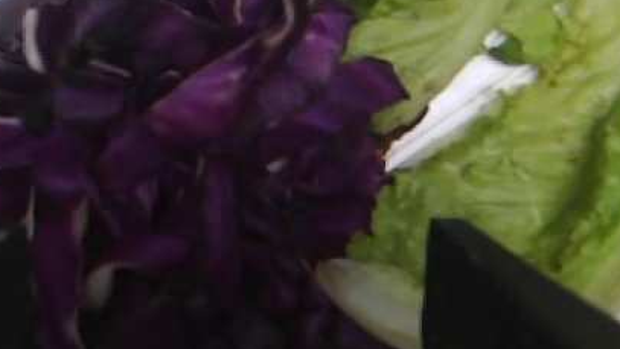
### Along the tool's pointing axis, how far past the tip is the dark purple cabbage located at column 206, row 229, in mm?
38 mm

